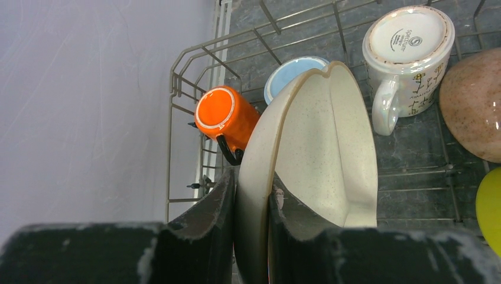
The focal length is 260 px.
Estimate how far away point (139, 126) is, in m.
0.455
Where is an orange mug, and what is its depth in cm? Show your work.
Pixel: (227, 116)
Endpoints: (212, 138), (248, 102)
Size in pixels = √((248 - 212)² + (138 - 102)²) = 51 px
Physical size ≈ 8.0 cm
Depth = focal length · physical size / size in pixels = 260 · 8.0 / 51 = 40.8 cm
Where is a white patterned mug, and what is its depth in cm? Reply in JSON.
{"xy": [409, 38], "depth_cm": 27.0}
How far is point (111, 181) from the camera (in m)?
0.411
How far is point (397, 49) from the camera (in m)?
0.271
